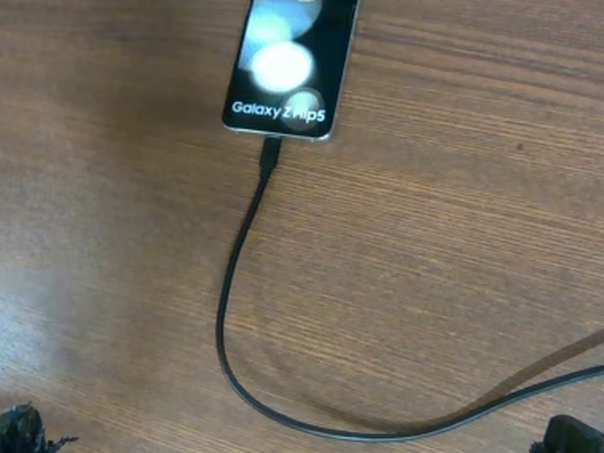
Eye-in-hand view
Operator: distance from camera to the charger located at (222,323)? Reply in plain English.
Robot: From the lens, the charger located at (222,323) is about 30.0 centimetres away.
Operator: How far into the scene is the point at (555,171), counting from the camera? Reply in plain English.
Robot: In this image, the depth of the point at (555,171) is roughly 28.5 centimetres.
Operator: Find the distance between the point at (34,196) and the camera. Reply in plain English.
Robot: The point at (34,196) is at a depth of 34.9 centimetres.
